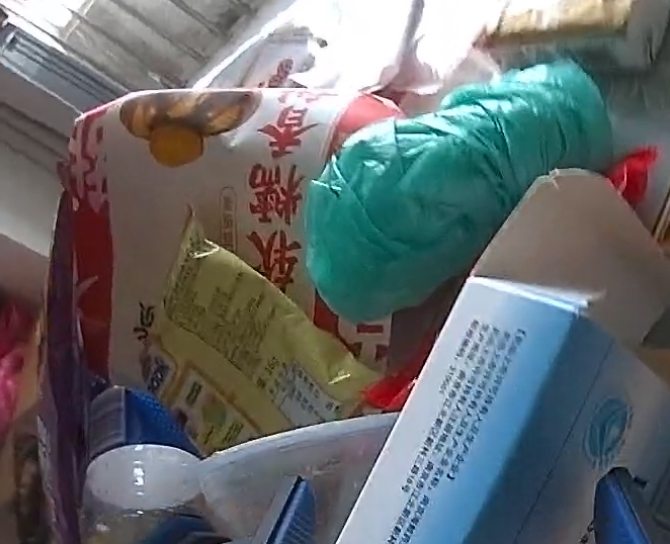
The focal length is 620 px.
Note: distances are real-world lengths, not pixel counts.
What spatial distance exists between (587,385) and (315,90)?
0.557 ft

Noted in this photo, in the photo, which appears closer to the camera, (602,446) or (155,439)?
(602,446)

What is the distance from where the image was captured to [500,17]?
24.5cm

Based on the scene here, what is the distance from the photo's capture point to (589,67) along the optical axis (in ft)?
0.731

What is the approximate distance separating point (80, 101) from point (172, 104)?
5.177 feet

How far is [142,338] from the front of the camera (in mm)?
277

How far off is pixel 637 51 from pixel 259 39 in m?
0.406

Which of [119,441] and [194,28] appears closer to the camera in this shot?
[119,441]

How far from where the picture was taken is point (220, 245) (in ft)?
0.810

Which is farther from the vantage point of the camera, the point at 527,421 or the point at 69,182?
the point at 69,182

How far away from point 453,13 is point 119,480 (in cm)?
28.1

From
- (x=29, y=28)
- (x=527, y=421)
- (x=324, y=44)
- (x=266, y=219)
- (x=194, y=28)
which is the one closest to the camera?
(x=527, y=421)

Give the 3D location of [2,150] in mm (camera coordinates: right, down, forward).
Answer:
(-775, -292, 1277)

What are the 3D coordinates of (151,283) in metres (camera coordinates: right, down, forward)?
(-0.082, 0.004, 0.268)

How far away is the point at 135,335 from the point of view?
278 millimetres

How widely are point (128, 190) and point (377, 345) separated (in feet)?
0.431

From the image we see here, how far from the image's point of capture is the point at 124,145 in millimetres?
259

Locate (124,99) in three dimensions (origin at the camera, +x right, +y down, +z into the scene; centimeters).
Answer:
(-9.6, -7.8, 26.2)

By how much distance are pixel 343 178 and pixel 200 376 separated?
109 millimetres

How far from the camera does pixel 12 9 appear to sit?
64.49 inches

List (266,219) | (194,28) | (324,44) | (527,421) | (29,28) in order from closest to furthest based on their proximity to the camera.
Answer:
(527,421) < (266,219) < (324,44) < (29,28) < (194,28)

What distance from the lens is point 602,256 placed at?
0.132 m

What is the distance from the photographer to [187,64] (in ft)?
8.082
